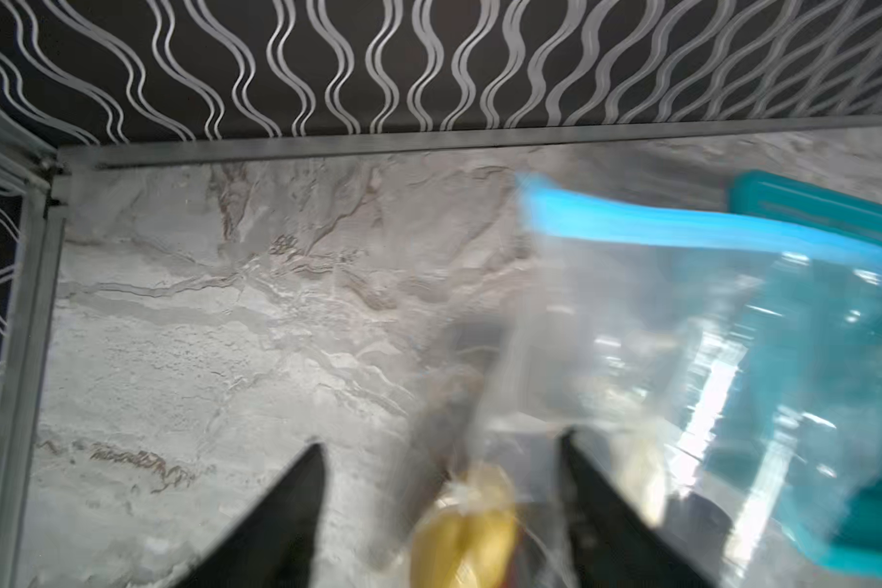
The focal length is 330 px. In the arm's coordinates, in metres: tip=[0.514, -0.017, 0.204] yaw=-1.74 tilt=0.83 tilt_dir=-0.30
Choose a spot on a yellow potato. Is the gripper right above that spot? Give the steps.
Yellow potato: pixel (465, 530)
Where the gripper would land: (407, 426)
Gap right in the picture ≈ 0.037 m
Gap up in the picture ≈ -0.055 m
Picture right, in the arm's axes = (cos(yaw), sin(yaw)) = (cos(-1.74), sin(-1.74)) = (-0.168, -0.986)
Picture up, in the arm's axes = (-sin(yaw), cos(yaw)) = (0.986, -0.168)
Move = gap right × picture right + gap up × picture up = 0.037 × (-0.168, -0.986) + (-0.055) × (0.986, -0.168) = (-0.060, -0.027) m
Target = tip + move = (0.514, -0.017) + (-0.060, -0.027) = (0.454, -0.044) m
Length of the move = √((-0.060)² + (-0.027)²) = 0.066 m
Lined up (within 0.02 m)? 0.066 ≥ 0.02, so no
